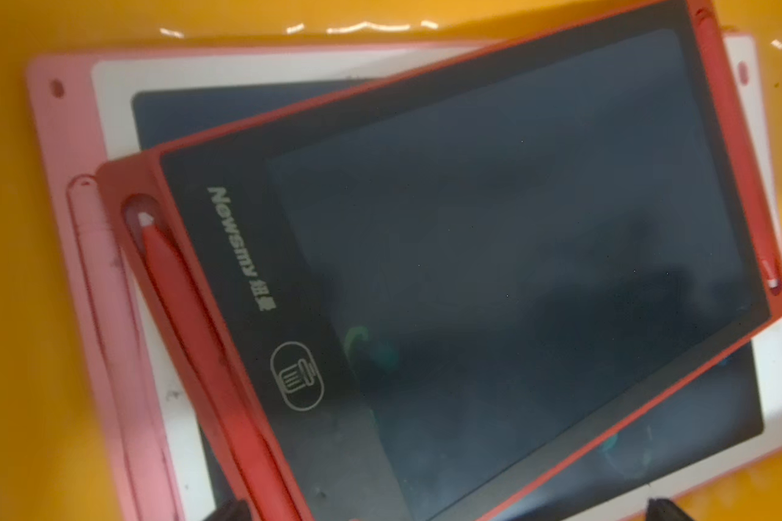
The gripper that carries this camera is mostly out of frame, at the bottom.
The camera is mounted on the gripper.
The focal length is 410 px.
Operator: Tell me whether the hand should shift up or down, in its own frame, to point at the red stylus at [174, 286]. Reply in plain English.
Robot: In gripper coordinates, pointing straight at the red stylus at [174, 286] requires the gripper to move up.
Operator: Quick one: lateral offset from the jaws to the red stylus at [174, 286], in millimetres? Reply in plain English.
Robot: The side-to-side move that centers the gripper on the red stylus at [174, 286] is 79 millimetres to the left.
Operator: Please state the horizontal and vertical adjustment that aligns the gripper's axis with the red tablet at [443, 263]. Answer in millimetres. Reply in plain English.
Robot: The alignment correction needed for the red tablet at [443, 263] in the gripper's own frame is 2 millimetres to the left and 31 millimetres up.
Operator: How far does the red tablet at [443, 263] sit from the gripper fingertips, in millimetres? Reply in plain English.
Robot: Distance from the claw tips to the red tablet at [443, 263] is estimated at 71 millimetres.
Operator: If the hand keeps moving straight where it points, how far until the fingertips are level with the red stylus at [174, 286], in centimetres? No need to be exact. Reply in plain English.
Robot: Measured along the approach axis, the fingertips are short of the red stylus at [174, 286] by 4 centimetres.
